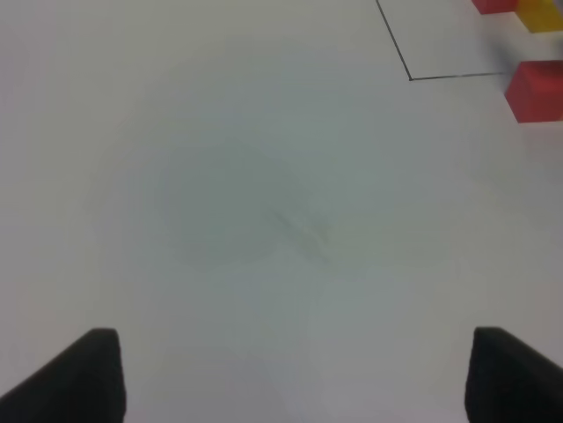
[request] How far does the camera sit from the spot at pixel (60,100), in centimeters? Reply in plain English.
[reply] From the lens, the spot at pixel (60,100) is about 47.7 centimeters away.
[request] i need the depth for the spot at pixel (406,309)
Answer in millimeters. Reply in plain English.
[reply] The z-distance from the camera to the spot at pixel (406,309) is 388 millimeters.
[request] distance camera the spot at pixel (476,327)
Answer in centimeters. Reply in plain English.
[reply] The distance between the lens and the spot at pixel (476,327) is 38.7 centimeters.
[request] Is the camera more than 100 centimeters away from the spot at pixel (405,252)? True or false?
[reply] False.
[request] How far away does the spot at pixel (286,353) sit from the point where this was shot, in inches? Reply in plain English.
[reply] Along the camera's viewing axis, the spot at pixel (286,353) is 14.2 inches out.
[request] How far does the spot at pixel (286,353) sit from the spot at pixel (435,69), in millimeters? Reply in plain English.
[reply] The 3D distance between the spot at pixel (435,69) and the spot at pixel (286,353) comes to 343 millimeters.
